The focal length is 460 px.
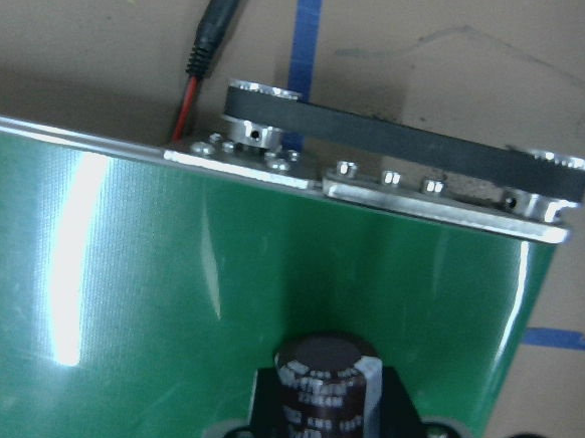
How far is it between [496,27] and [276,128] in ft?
0.350

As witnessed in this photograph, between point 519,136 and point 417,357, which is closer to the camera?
point 417,357

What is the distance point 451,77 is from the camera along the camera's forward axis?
195 millimetres

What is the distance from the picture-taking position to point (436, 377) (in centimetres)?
15.5

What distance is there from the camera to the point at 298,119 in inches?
6.00

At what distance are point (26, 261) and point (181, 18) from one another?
112 millimetres

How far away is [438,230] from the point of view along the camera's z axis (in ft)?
0.461

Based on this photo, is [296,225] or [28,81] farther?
[28,81]

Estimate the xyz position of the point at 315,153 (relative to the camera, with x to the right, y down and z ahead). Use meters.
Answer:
(0.010, -0.028, 0.201)

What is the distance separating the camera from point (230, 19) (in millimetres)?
186

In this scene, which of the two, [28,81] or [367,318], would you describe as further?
[28,81]

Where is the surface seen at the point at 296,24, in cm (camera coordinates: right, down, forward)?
(0.1, -8.0, 19.1)

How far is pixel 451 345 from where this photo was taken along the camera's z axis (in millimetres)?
152

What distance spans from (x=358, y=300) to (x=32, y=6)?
0.176m

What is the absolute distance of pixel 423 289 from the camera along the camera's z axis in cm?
14.7

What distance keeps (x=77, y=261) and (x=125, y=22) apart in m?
0.105

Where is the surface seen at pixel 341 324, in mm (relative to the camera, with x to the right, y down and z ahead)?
(16, 34, 151)

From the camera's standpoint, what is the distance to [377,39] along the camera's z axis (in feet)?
0.630

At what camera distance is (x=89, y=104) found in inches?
7.89

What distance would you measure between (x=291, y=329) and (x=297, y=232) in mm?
33

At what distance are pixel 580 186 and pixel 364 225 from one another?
64mm
